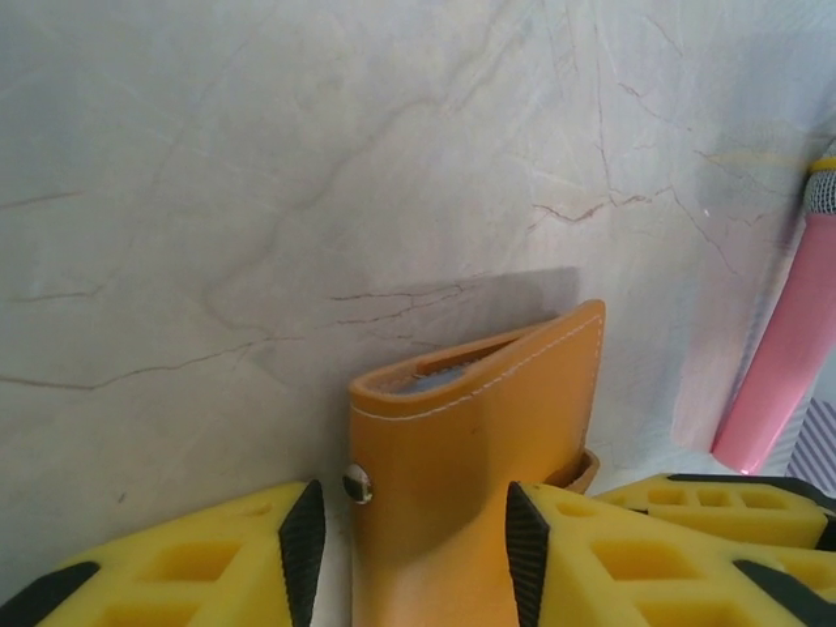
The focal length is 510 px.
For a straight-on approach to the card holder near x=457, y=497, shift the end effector eight millimetres to the right and two millimetres up.
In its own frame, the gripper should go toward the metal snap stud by ten millimetres to the left and eleven millimetres up.
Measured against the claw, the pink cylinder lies right.
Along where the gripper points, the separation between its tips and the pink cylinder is one hundred forty-six millimetres.
